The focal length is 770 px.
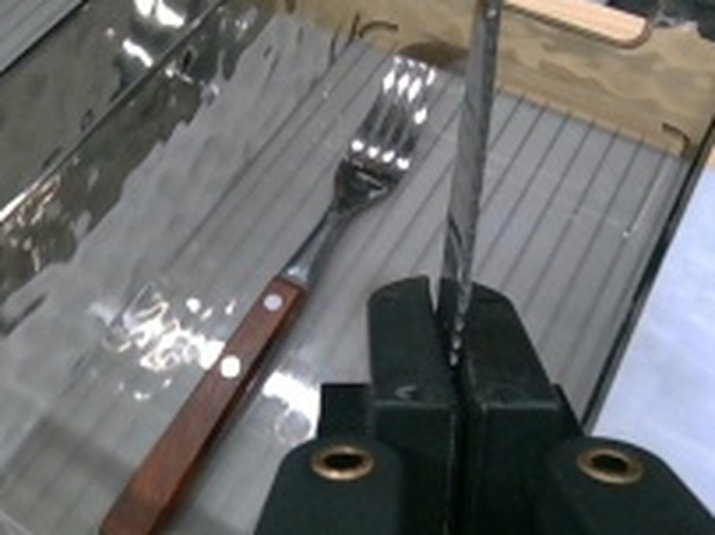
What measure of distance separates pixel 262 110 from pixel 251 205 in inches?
1.46

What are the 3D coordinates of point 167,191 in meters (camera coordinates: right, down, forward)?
(-0.064, -0.026, 0.260)

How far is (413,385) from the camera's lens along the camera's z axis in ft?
0.26

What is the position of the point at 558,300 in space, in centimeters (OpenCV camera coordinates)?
(7.0, 1.2, 26.7)

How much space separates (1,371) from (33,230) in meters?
0.04

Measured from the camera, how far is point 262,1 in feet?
0.87

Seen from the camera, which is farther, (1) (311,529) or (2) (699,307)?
(2) (699,307)

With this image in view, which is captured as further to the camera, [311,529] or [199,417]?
[199,417]

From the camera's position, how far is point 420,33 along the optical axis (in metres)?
0.33

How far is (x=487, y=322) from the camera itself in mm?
95

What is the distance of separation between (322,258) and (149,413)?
81mm

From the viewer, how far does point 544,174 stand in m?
0.30

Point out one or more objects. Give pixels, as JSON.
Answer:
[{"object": "clear plastic bin", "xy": [582, 209]}, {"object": "thin metal utensil", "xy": [473, 86]}]

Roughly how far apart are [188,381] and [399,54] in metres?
0.17

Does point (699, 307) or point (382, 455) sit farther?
point (699, 307)

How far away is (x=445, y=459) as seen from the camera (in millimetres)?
77

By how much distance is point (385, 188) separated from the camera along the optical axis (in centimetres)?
29.4

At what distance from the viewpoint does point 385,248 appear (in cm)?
28.0
